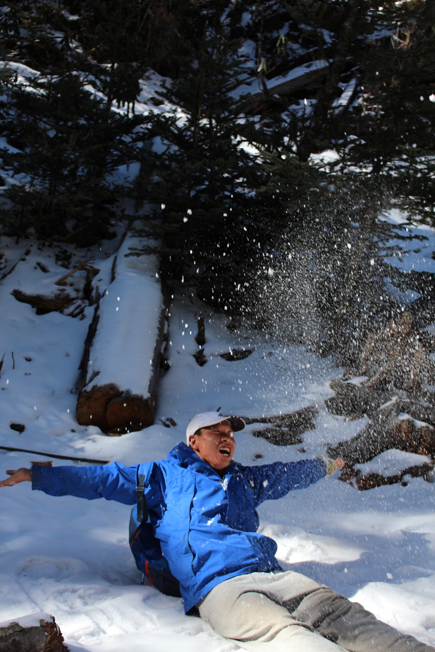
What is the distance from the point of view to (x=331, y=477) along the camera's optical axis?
16.7 ft

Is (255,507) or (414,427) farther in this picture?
(414,427)

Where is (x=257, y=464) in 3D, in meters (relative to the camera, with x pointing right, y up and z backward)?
(0.48, -1.69, -5.55)

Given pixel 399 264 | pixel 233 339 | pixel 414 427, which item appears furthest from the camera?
pixel 399 264

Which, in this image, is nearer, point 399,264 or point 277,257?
point 277,257

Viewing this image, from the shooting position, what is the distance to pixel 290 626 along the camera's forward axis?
205 centimetres

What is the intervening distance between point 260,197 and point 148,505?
21.2ft

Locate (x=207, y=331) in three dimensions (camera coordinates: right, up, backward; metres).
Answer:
(-0.17, -0.09, -8.09)

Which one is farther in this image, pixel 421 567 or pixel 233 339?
pixel 233 339

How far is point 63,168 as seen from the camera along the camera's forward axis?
333 inches

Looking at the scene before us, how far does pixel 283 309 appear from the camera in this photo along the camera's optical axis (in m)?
8.77

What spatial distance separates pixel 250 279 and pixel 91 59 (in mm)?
12166

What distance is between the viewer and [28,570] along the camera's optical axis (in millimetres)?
2793

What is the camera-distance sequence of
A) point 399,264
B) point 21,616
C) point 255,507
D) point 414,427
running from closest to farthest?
1. point 21,616
2. point 255,507
3. point 414,427
4. point 399,264

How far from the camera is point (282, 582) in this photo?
2.38 m

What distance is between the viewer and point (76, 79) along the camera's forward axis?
9.12 meters

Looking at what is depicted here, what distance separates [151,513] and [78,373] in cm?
423

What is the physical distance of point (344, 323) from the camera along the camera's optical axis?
312 inches

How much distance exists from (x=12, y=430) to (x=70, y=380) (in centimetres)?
130

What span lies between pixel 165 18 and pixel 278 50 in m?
4.51

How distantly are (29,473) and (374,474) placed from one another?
3.75 metres

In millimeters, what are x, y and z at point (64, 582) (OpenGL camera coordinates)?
(-922, -1548, -2754)

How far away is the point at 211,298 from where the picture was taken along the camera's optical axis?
8609 mm
